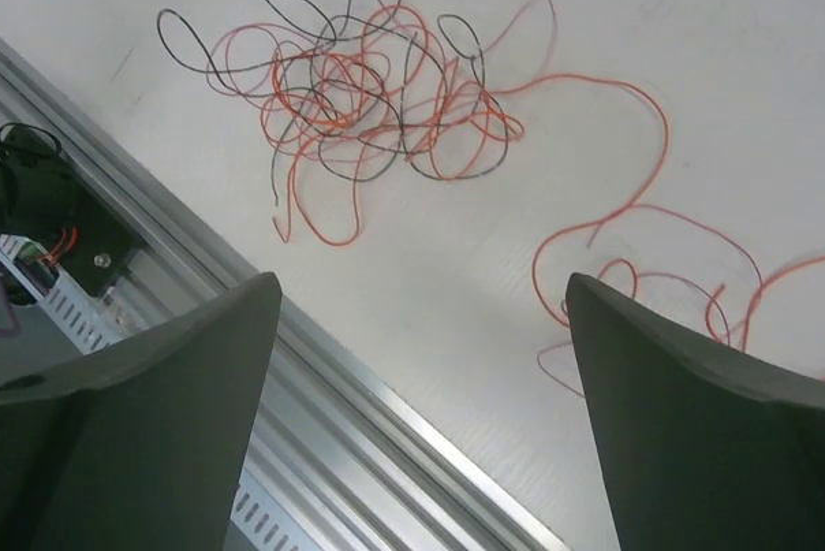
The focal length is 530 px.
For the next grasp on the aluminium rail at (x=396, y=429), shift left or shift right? left
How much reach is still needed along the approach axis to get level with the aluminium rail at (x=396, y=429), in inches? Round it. 2 in
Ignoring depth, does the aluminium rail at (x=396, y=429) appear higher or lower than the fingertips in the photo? lower
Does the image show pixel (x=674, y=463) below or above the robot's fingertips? below
